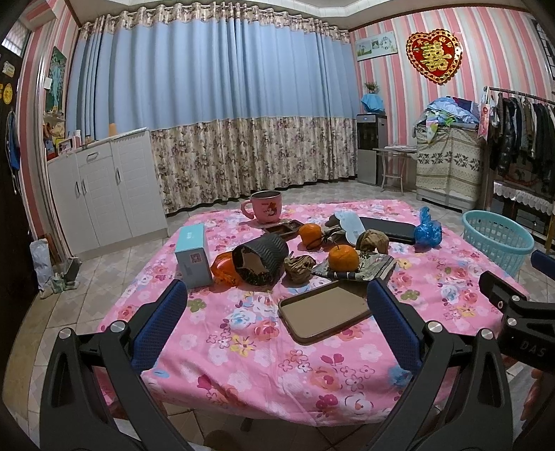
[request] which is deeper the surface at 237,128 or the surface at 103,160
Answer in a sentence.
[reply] Seen from the camera, of the surface at 237,128 and the surface at 103,160 the further one is the surface at 237,128.
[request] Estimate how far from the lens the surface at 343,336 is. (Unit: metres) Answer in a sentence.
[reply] The surface at 343,336 is at a depth of 0.22 m.
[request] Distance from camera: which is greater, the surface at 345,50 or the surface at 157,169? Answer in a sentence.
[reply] Between the surface at 345,50 and the surface at 157,169, the more distant from the lens is the surface at 345,50.
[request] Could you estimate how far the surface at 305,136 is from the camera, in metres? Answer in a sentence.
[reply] Relative to the camera, the surface at 305,136 sits at a depth of 2.72 m.
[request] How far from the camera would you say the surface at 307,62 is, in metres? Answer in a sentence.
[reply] The z-distance from the camera to the surface at 307,62 is 2.34 m.
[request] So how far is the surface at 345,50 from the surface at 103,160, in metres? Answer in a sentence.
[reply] Between the surface at 345,50 and the surface at 103,160, the distance is 3.53 m.
